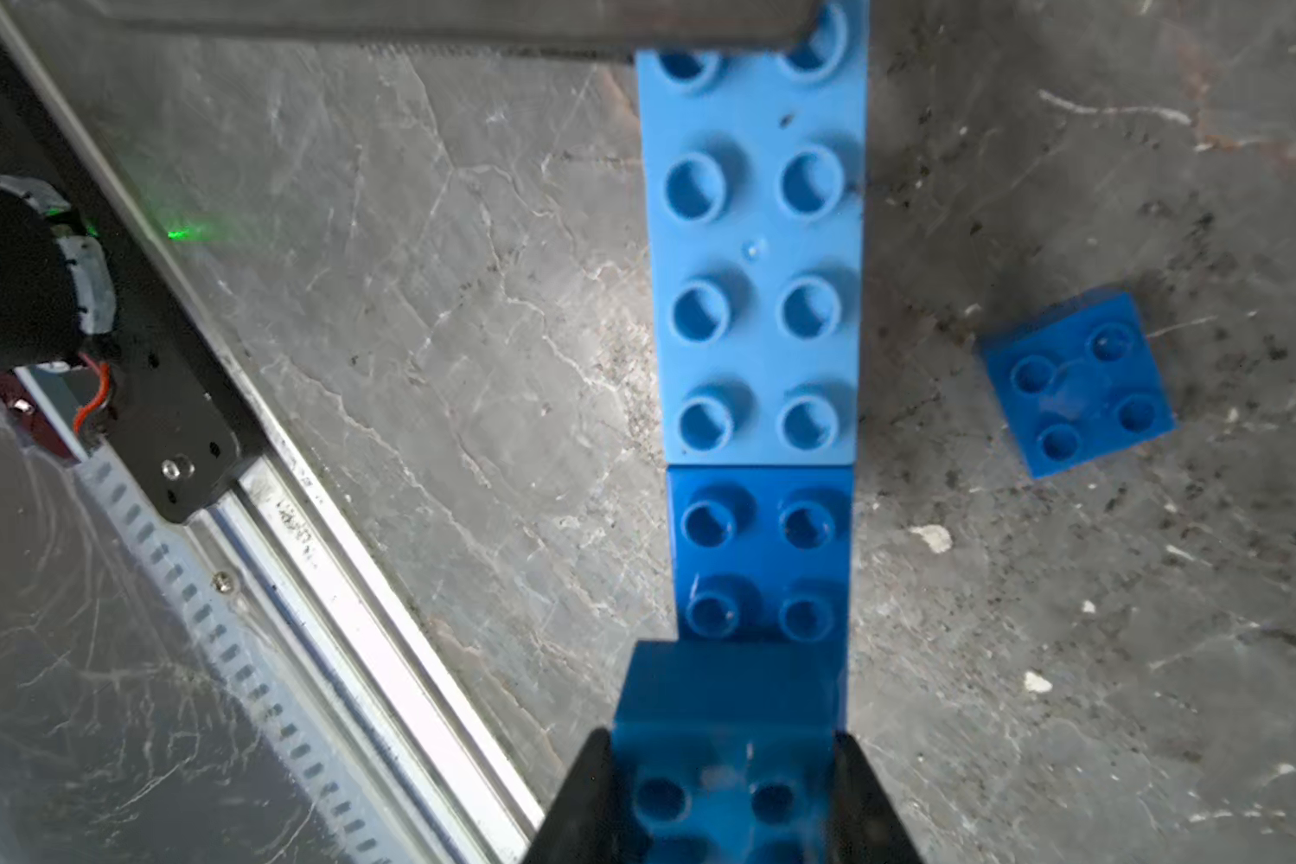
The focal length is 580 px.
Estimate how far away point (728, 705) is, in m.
0.087
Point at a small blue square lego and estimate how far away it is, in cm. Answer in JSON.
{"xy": [724, 726], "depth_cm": 8.3}
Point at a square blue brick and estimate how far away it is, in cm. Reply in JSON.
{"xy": [759, 524], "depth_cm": 9.6}
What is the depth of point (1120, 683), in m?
0.167
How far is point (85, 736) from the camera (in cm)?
33.6
